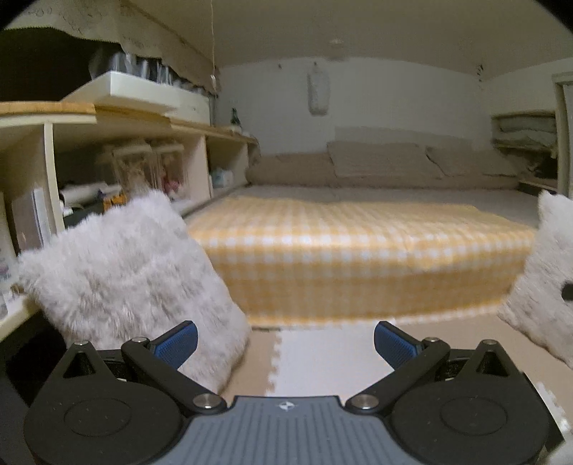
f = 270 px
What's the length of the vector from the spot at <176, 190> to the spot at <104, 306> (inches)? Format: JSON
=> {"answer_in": 25.8}
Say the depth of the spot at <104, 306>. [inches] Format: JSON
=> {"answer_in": 11.5}
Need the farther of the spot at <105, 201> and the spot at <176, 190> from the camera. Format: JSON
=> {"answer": "spot at <176, 190>"}
